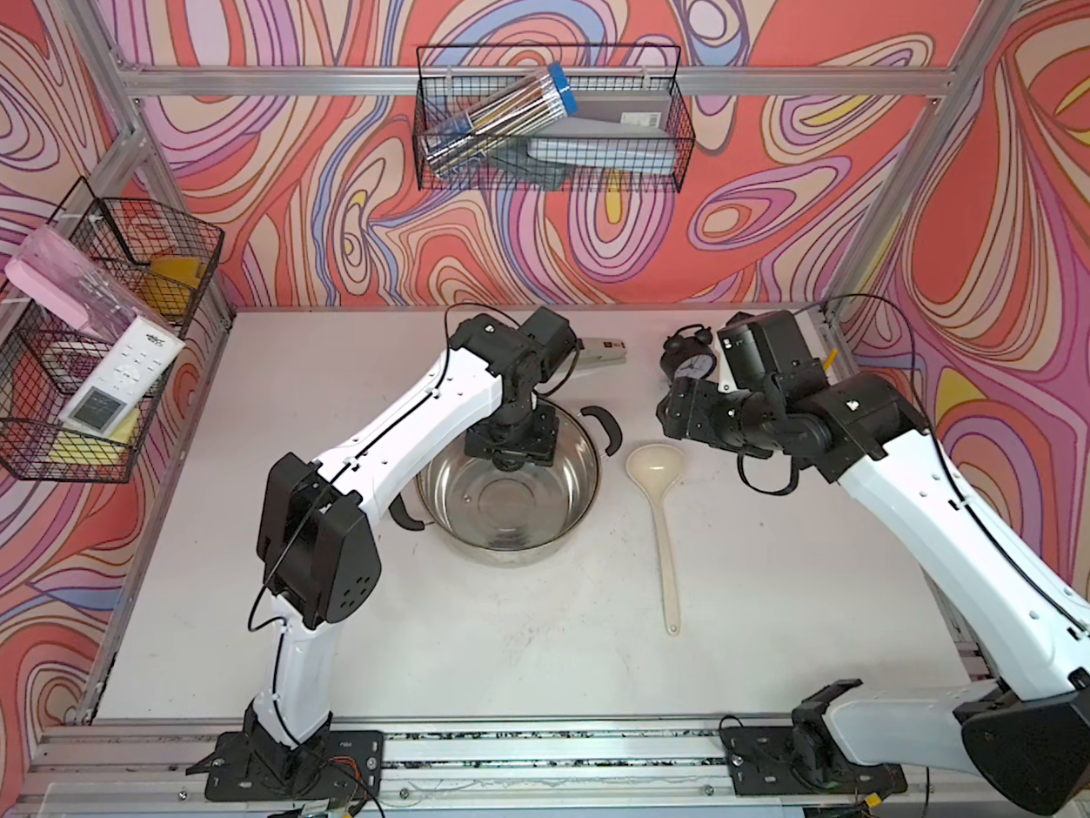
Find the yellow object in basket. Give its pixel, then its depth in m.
(169, 284), 0.790 m
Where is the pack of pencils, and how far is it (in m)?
(547, 97), 0.790 m
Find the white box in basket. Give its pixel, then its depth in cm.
(622, 130), 90.0 cm
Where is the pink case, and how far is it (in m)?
(93, 293), 0.734 m
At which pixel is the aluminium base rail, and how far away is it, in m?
(511, 787), 0.737 m
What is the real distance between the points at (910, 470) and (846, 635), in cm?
51.1
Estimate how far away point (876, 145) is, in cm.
101.2
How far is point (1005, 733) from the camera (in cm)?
42.7
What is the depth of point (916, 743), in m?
0.542
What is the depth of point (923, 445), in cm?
48.0
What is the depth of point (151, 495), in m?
1.021
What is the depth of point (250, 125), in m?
0.980
